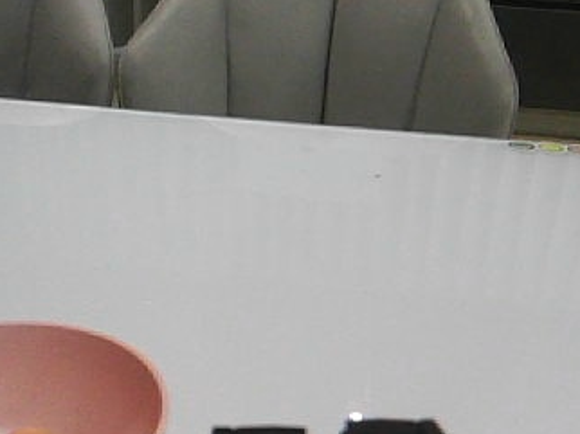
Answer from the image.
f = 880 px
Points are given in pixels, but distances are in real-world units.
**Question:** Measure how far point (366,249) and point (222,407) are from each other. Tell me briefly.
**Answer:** roughly 215 mm

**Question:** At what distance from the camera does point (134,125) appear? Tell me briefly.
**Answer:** Estimated at 850 mm.

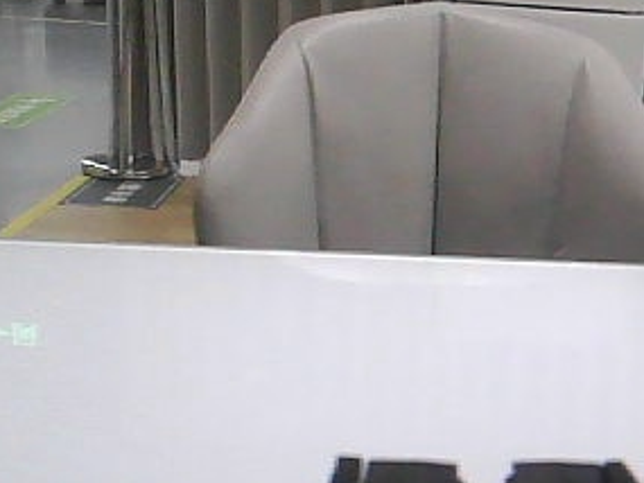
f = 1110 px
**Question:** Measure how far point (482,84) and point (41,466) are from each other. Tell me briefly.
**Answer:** roughly 712 mm

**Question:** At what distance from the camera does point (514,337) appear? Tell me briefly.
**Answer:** Estimated at 720 mm.

